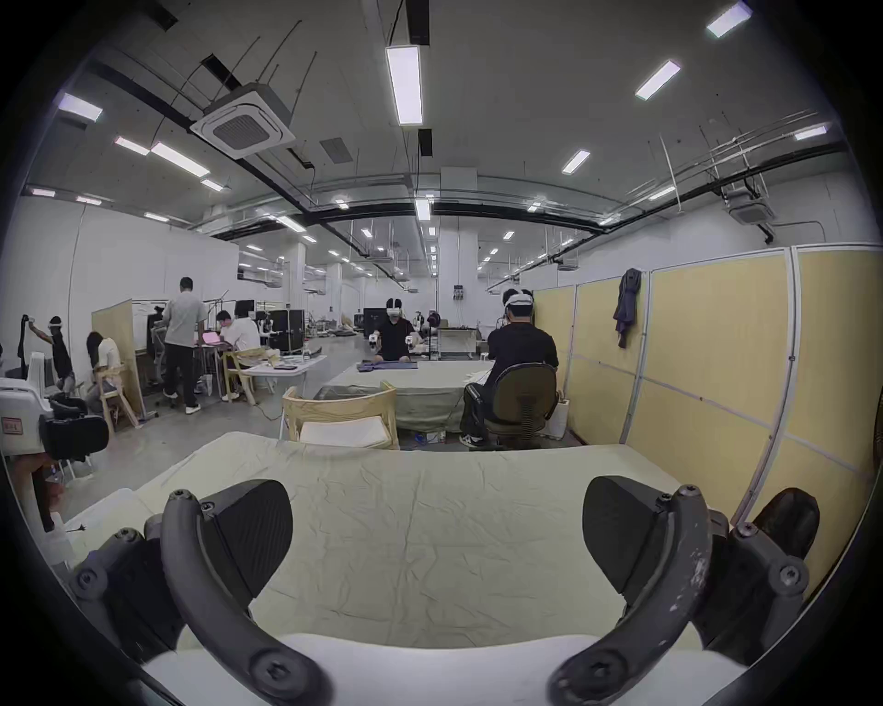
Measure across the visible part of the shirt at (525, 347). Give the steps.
Physical size ~ 41.3 cm
Edges: (489, 359), (552, 339)
Size in the image = sqrt((552 - 489)**2 + (359 - 339)**2) = 66 px
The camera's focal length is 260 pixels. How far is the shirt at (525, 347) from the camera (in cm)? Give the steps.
Depth = focal length * physical size / size in the image = 260 * 41.3 / 66 = 162.7 cm
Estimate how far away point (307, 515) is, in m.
0.60
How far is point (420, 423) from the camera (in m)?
2.02
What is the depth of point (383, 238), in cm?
777.1
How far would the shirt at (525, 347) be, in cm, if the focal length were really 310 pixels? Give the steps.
Depth = focal length * physical size / size in the image = 310 * 41.3 / 66 = 194.0 cm
